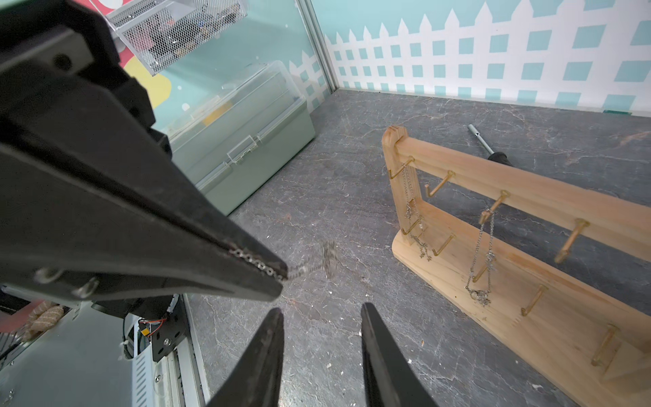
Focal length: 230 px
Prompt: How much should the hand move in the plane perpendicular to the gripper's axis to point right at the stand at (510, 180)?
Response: 14 centimetres right and 2 centimetres up

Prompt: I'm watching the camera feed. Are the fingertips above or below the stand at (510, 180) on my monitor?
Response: below

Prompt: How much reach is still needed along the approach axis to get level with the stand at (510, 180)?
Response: 9 centimetres

